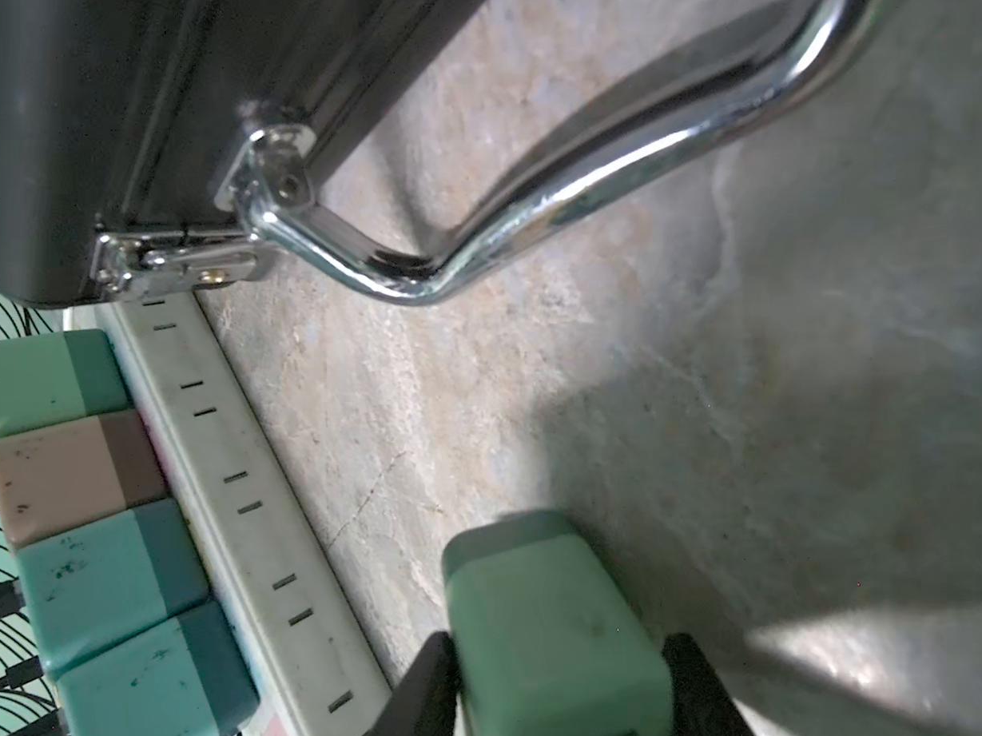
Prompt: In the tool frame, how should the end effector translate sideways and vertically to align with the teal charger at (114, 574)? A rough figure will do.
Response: 6 inches left, 2 inches down.

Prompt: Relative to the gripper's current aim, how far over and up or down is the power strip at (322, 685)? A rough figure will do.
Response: 3 inches left, 3 inches down.

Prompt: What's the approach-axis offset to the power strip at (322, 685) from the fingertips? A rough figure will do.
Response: ~2 inches.

